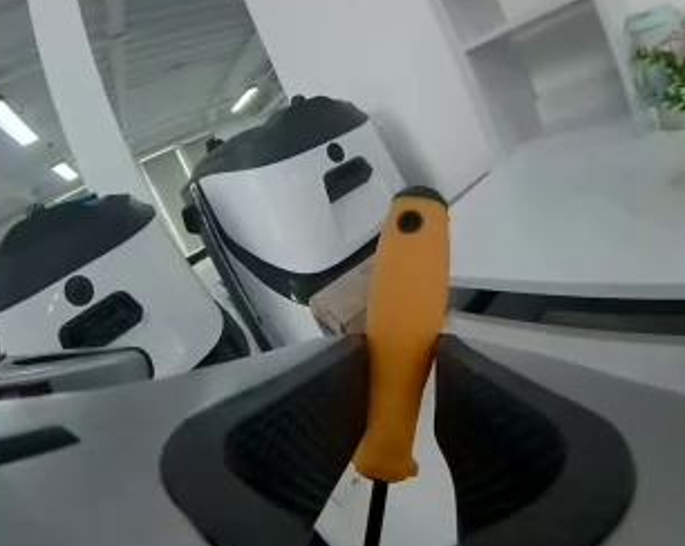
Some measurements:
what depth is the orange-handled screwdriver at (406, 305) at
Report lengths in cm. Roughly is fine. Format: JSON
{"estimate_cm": 11}

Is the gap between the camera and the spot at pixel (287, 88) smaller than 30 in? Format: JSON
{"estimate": false}

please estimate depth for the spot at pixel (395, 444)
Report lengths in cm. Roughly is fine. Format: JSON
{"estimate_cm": 11}

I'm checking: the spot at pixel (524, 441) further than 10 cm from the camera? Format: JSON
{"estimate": false}

